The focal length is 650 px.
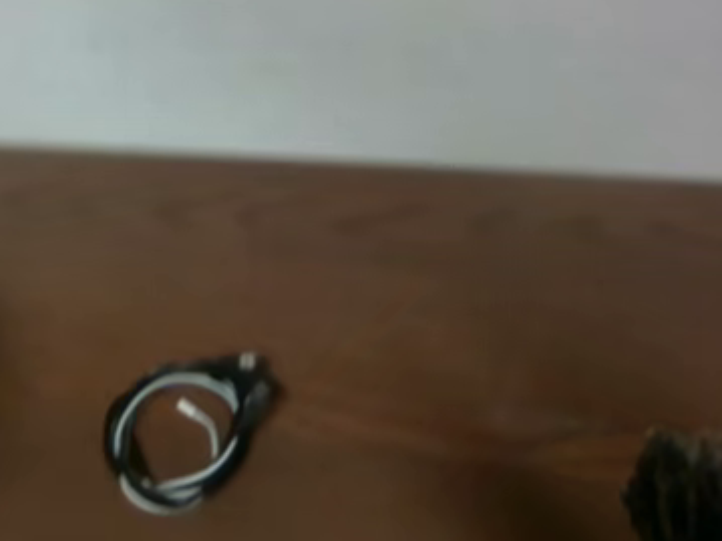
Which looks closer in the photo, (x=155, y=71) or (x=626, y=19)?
(x=626, y=19)

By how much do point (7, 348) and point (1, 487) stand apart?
143 mm

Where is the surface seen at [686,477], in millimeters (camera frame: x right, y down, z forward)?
(41, 26, 87)

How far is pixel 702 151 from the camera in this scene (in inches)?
26.61

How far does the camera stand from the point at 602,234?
25.11 inches

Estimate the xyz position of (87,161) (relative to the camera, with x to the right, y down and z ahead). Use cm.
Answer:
(-33.5, -13.3, 76.7)

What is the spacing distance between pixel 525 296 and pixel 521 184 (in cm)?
15.9

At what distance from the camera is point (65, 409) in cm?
51.7

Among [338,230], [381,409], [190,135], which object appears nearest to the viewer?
[381,409]

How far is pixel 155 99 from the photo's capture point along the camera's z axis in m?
0.721

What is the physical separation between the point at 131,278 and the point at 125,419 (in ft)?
0.559

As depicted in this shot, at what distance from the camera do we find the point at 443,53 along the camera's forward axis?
63.9cm

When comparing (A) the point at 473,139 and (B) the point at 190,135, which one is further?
(B) the point at 190,135

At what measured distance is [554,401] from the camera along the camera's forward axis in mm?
512

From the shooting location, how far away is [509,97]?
66.3cm

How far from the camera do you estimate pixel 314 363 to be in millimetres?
544

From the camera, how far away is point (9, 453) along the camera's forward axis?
1.606ft

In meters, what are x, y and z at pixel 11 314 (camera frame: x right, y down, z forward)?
(-0.337, 0.043, 0.595)

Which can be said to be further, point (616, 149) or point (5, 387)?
point (616, 149)

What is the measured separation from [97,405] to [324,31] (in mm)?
408

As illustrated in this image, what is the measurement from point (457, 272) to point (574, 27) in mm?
244

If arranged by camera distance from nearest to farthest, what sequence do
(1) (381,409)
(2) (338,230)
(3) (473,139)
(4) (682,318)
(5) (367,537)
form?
(5) (367,537)
(1) (381,409)
(4) (682,318)
(2) (338,230)
(3) (473,139)

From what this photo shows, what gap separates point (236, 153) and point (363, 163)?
0.496ft
